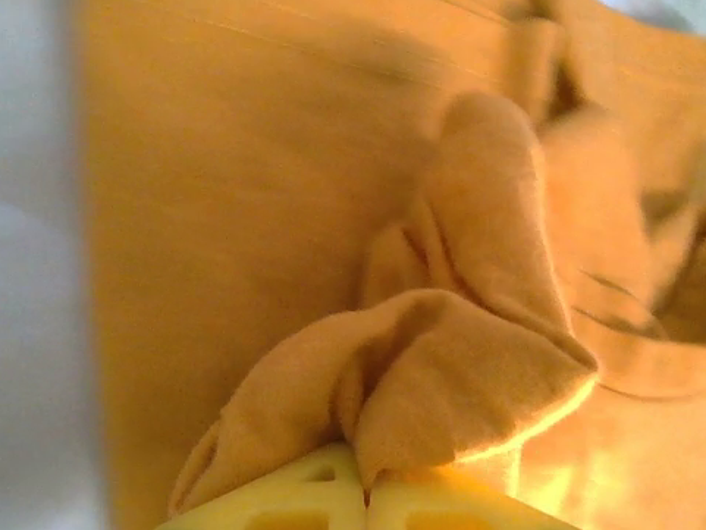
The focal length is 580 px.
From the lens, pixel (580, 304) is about 16 cm away.
